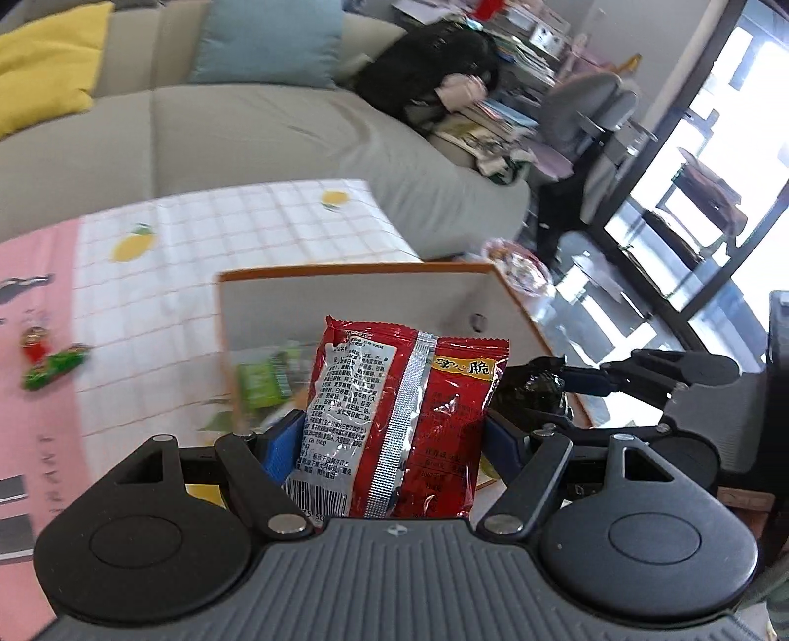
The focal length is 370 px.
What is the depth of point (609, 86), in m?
0.864
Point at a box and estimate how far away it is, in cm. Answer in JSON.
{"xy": [275, 305], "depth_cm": 31.7}
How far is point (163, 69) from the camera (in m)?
0.712
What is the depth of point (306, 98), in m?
0.813
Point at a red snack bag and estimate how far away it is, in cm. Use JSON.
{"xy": [363, 461], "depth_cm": 11.8}
